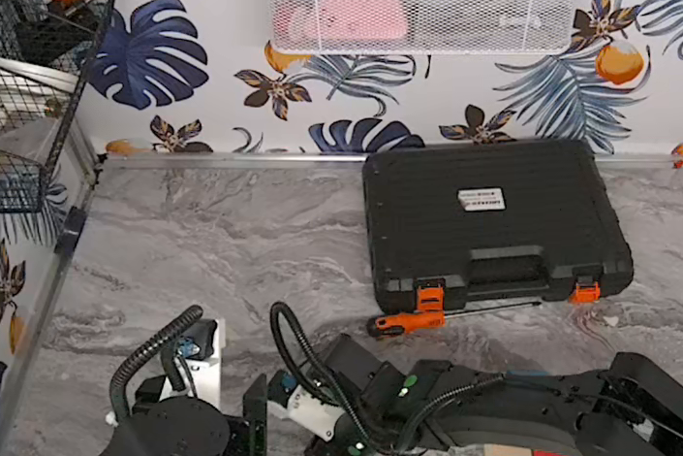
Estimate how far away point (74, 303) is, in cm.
107.6
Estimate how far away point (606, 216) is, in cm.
107.6
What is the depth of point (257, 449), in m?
0.63
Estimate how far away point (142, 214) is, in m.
1.17
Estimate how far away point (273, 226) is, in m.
1.16
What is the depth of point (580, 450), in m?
0.53
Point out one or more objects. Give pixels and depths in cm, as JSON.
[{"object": "black plastic tool case", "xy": [456, 221], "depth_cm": 108.5}, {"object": "black corner bracket", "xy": [77, 215], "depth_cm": 116.3}]
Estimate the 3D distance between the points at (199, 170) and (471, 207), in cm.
47.7
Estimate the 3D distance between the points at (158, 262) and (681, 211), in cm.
84.0
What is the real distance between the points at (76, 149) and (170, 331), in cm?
89.1
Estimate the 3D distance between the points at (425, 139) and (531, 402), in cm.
74.4
